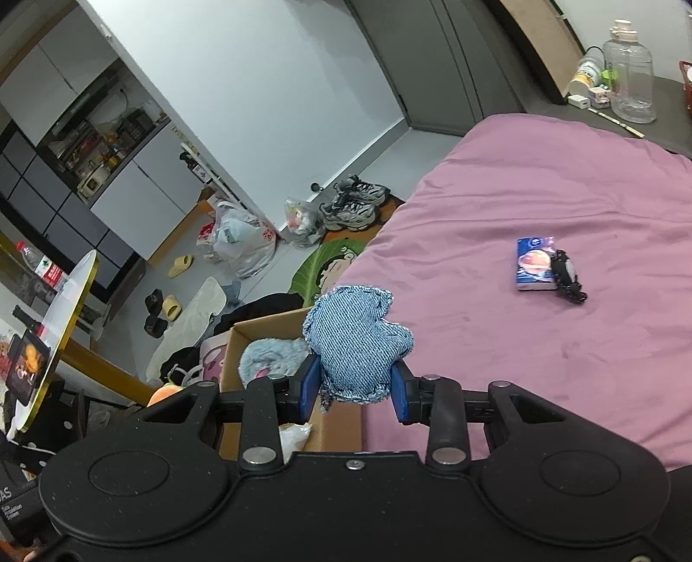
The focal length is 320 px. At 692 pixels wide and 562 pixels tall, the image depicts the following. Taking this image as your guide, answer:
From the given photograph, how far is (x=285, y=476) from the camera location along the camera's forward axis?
0.051 m

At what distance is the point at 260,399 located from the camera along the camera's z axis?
82mm

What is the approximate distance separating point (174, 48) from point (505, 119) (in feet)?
3.605

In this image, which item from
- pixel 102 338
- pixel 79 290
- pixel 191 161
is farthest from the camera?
pixel 102 338

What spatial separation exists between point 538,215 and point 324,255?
0.959 m

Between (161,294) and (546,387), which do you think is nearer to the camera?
(546,387)

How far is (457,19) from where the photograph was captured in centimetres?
82.3

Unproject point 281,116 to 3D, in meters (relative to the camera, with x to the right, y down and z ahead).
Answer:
(-0.304, -0.688, 1.173)

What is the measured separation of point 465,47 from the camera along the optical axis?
916 millimetres

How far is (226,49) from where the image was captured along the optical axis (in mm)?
899

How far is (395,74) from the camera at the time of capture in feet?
4.276

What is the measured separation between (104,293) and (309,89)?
250.0cm

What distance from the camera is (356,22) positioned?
3.673 feet

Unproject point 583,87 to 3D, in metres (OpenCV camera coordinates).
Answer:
(0.521, -0.453, 0.495)

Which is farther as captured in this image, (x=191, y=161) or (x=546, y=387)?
(x=191, y=161)

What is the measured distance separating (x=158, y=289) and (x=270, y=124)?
132.1cm

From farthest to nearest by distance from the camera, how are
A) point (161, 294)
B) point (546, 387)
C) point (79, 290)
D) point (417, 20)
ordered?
point (161, 294), point (417, 20), point (79, 290), point (546, 387)

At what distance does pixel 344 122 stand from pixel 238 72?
1.799 ft

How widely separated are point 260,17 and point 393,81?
2.391ft

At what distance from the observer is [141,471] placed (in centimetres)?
4.3

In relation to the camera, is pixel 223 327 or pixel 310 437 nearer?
pixel 310 437

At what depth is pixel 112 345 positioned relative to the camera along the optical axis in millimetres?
1848

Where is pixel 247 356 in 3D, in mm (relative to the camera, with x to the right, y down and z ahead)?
(-136, 90, 384)
